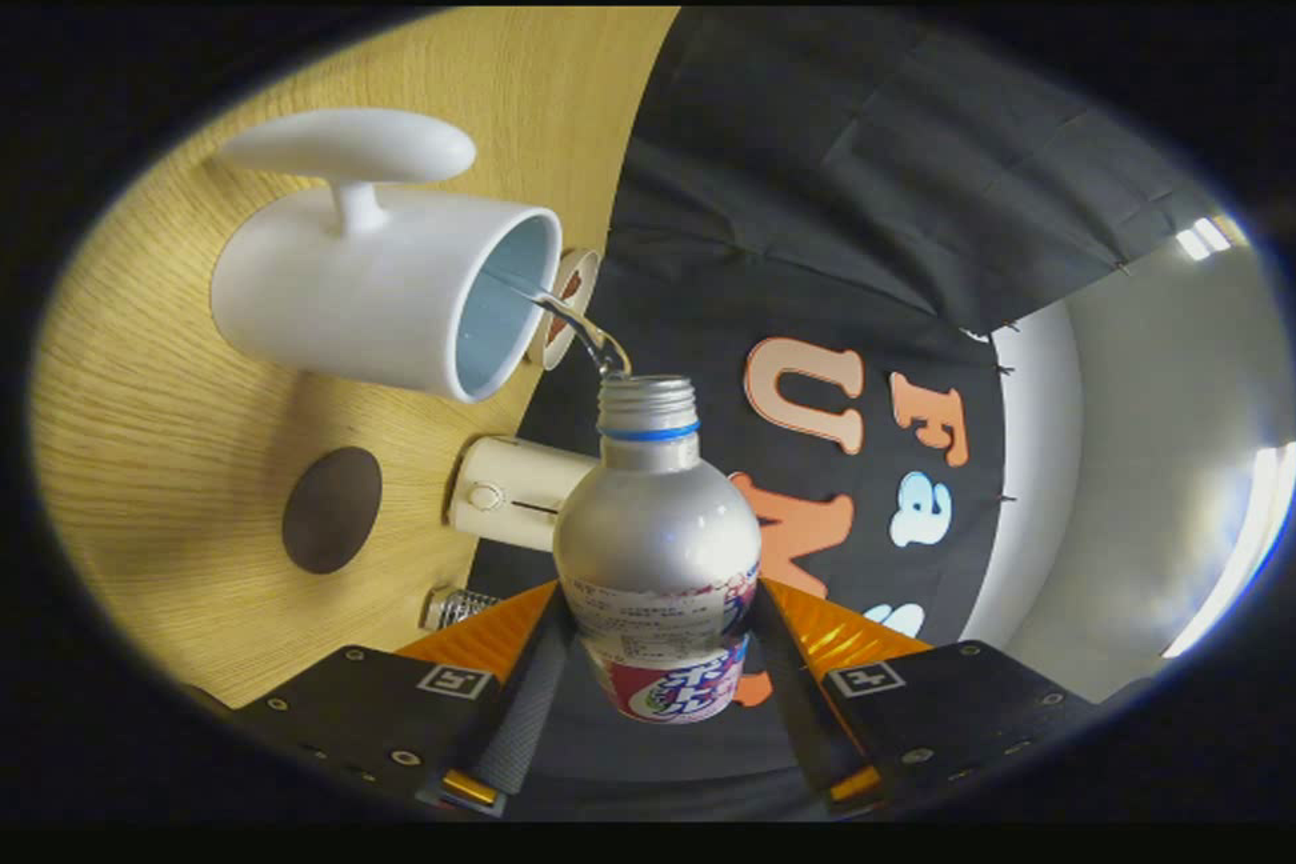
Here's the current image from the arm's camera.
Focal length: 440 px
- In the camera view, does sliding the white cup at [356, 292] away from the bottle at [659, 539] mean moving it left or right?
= left
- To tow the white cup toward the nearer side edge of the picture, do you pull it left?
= yes
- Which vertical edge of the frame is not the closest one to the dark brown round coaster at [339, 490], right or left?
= right
